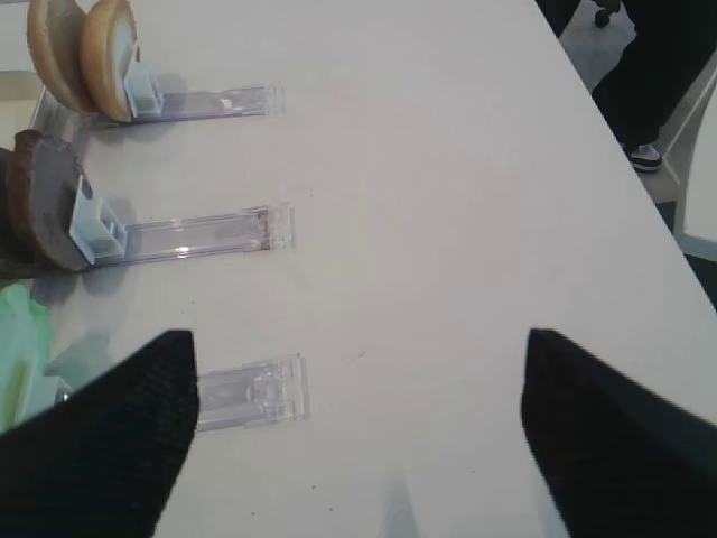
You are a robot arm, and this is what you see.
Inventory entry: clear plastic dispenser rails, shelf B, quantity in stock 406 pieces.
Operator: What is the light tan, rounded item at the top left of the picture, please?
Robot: A bread bun
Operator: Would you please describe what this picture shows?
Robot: A pale tabletop with clear plastic rails at the left holding bun slices, dark brown round pieces and something light green, with two dark gripper fingers in the foreground and a person's leg and shoe at the upper right.
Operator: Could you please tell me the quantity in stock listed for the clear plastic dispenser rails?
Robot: 406 pieces
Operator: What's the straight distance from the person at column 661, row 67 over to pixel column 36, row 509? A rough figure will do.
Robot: approx. 1386 mm
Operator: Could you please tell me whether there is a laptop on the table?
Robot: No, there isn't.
